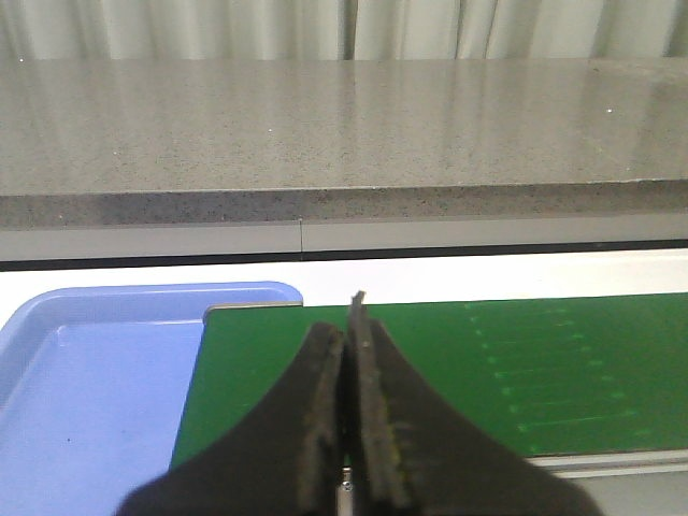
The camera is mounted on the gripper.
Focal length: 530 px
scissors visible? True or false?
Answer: false
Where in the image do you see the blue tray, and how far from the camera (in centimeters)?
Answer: (75, 376), 45 centimetres
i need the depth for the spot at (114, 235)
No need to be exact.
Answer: 59 centimetres
